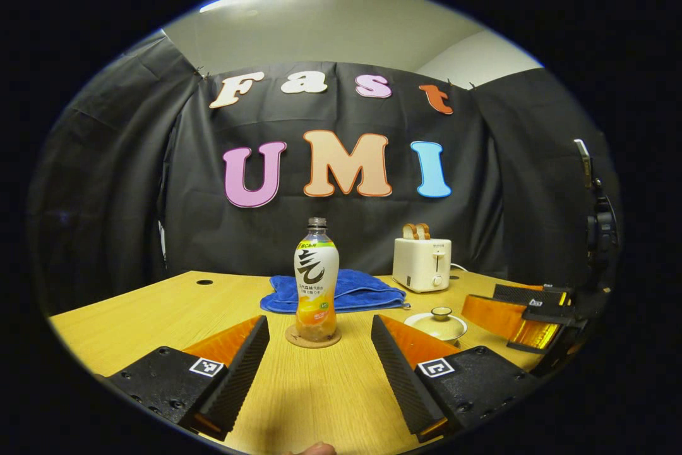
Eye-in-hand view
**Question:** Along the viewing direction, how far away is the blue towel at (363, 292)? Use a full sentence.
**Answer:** In camera coordinates, the blue towel at (363, 292) has a depth of 410mm.

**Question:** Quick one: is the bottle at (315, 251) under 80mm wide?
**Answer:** Yes

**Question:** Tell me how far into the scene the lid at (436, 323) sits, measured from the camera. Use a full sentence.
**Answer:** The estimated depth of the lid at (436, 323) from the camera is 196mm.

